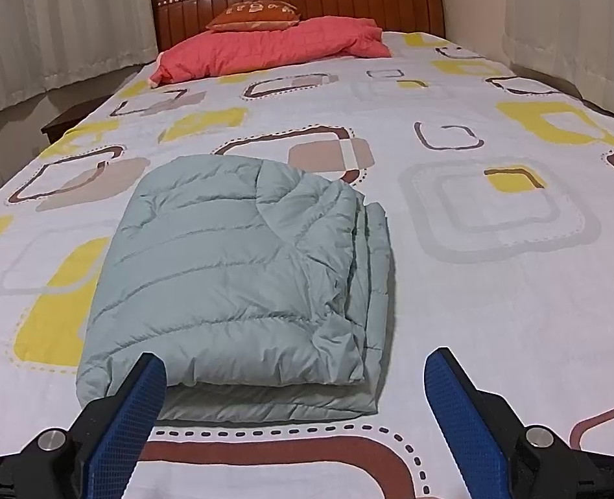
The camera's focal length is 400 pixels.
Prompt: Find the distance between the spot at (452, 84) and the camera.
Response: It's roughly 36.5 inches from the lens.

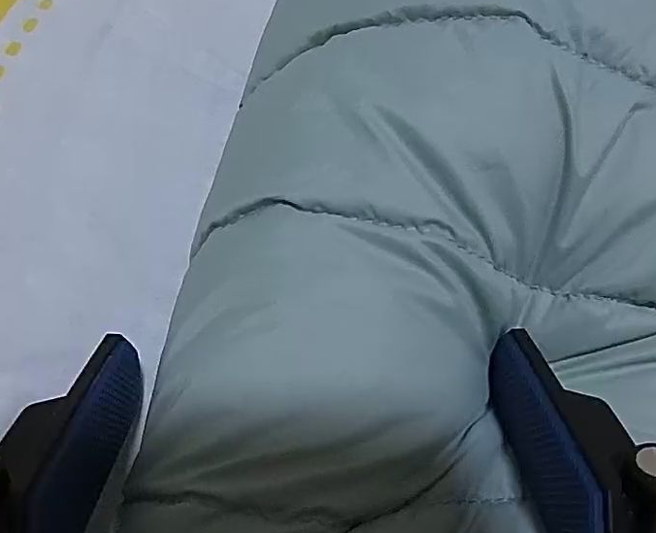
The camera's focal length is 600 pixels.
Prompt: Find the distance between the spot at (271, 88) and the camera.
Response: It's roughly 5.5 inches from the lens.

